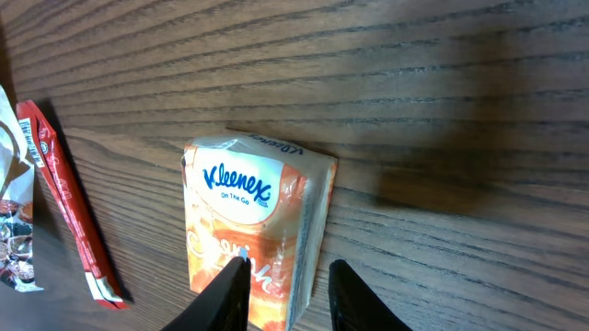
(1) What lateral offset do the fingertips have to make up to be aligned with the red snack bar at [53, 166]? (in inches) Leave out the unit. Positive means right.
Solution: -6.0
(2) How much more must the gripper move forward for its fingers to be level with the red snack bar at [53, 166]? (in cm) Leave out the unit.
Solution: 9.8
